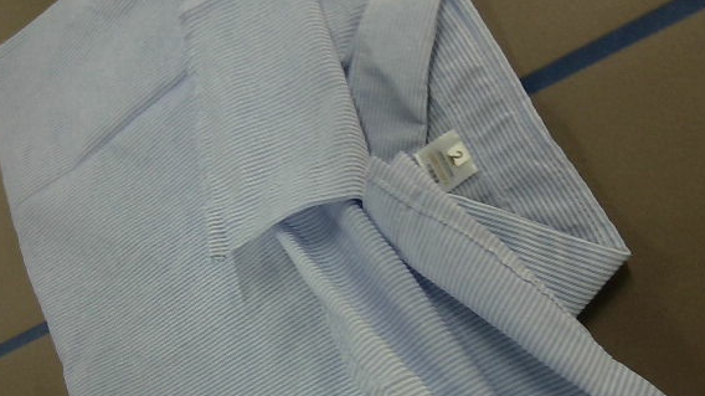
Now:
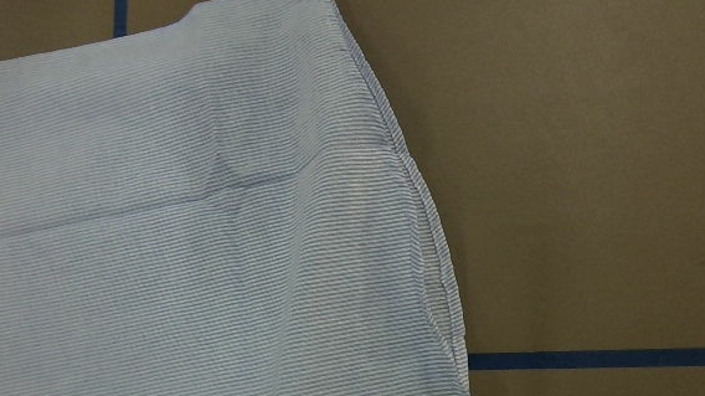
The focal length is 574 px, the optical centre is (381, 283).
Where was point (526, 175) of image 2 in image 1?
out of view
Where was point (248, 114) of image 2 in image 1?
out of view
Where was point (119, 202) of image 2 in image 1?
[174, 72]
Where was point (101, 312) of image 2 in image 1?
[187, 184]
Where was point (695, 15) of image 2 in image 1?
out of view
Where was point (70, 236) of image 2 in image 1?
[142, 126]
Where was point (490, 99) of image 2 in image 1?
out of view
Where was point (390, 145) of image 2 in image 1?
out of view
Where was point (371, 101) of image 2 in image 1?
out of view
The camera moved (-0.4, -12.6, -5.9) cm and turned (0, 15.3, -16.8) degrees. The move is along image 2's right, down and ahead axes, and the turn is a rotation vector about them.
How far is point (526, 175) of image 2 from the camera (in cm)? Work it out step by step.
In image 1: out of view, so can't triangulate
Depth by eye ≈ 34.2 cm
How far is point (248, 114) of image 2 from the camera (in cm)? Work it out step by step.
In image 1: out of view, so can't triangulate
Depth by eye ≈ 37.5 cm
